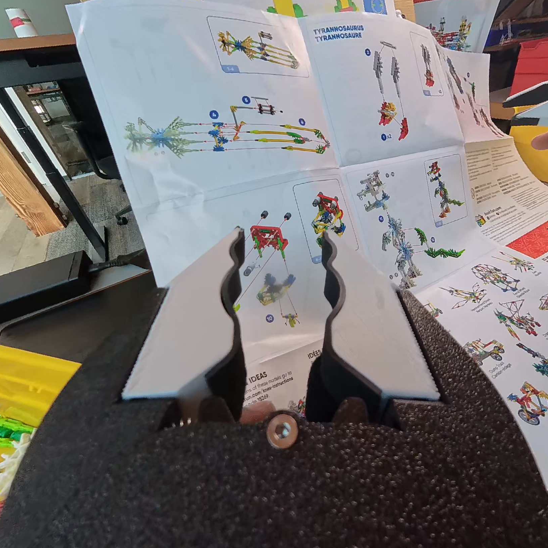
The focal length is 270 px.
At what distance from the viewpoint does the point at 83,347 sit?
0.288 m

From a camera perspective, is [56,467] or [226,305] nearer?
[56,467]

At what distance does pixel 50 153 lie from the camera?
2.822 meters

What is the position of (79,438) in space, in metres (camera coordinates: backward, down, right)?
(-0.058, 0.033, -0.039)

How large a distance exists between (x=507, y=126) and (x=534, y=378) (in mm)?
650

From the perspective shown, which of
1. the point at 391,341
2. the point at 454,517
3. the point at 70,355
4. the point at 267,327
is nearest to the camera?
the point at 454,517

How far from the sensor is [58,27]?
2.464 metres

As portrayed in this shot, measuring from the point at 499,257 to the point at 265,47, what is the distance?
0.326 metres

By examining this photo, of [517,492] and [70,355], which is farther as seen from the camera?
[70,355]

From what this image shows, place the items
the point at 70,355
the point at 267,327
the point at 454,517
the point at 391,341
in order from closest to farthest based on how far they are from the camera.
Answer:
the point at 454,517 → the point at 391,341 → the point at 267,327 → the point at 70,355

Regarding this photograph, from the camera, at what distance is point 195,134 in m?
0.206

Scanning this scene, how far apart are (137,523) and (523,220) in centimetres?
46.3

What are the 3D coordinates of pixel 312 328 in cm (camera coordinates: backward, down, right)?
(-23.6, 4.6, 3.4)

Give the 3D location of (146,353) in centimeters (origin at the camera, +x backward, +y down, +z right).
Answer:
(-7.5, 2.1, -3.3)

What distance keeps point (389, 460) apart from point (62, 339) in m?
0.349

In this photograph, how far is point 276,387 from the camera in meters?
0.196

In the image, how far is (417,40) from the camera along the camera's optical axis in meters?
0.280

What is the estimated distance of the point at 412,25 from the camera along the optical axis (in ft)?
0.913

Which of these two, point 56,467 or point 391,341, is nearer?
point 56,467

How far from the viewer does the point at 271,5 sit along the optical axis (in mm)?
228

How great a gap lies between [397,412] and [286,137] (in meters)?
0.227

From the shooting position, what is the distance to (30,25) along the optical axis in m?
1.144

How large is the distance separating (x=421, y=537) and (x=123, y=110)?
254mm
